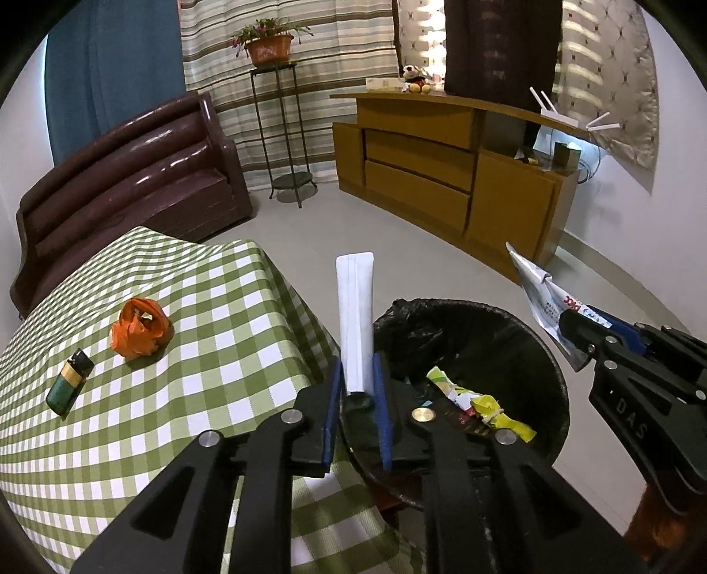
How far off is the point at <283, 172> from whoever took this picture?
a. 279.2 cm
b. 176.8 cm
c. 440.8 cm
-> b
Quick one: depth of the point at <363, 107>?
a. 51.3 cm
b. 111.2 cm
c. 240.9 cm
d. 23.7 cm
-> b
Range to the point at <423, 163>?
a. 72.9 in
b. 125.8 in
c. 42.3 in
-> c
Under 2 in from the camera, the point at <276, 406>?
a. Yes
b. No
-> b
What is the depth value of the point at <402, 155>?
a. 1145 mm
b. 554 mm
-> a
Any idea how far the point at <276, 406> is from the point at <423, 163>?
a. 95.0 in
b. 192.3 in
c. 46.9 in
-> c
